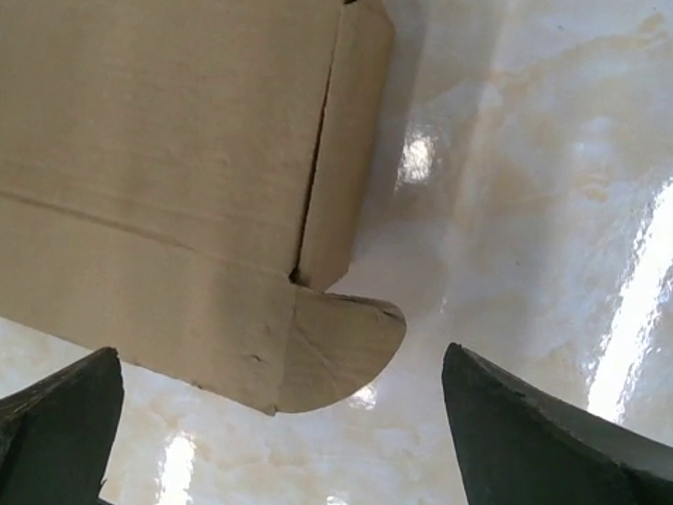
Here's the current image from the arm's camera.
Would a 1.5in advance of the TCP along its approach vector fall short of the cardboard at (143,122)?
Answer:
yep
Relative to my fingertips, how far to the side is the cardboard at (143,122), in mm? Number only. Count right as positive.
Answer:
-46
